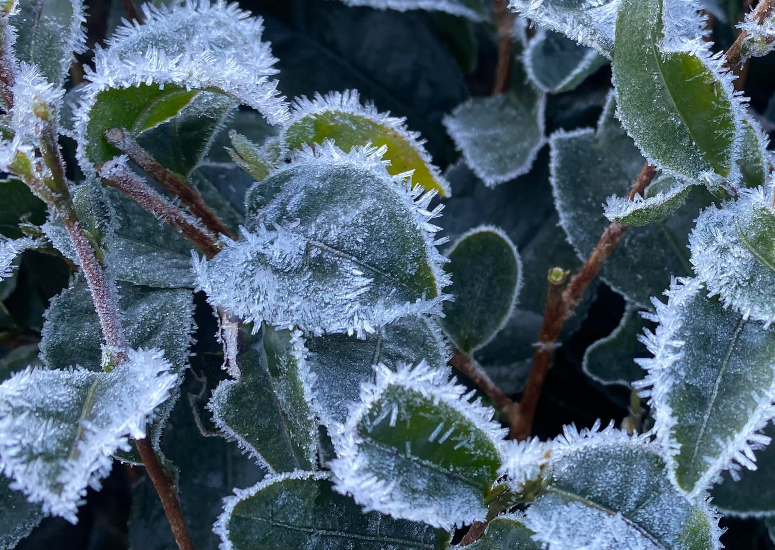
What is the distance between the oval leaf at (480, 286) and the green and white leaf at (329, 247), measured point to point? Reply in plain English.
Estimated: 0.066 m.
Report the depth value at the thin twig at (166, 180). Reply in plain English.
About 0.204 m from the camera.
From the camera, how far is the green and white leaf at (329, 247)? Reply in plain English.
Its depth is about 0.187 m.
I'm checking: the oval leaf at (480, 286) further than 0.5 m from the camera? Write 1 for yes and 0 for no.
0
Depth reading at the point at (302, 311)? Reply in plain English.
About 0.184 m from the camera.
Guess how far the point at (704, 121) is from the lens. Reply in plain English.
It's 0.188 m away.
